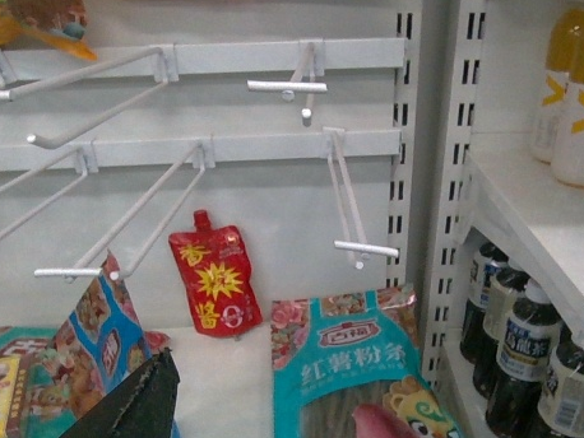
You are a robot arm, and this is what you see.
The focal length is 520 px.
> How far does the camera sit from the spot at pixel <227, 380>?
24.6 inches
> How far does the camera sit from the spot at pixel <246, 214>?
25.9 inches
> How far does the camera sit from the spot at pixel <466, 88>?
23.4 inches
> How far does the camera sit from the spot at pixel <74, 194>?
25.2 inches
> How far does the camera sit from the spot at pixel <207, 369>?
25.4 inches
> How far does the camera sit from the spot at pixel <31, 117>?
23.5 inches
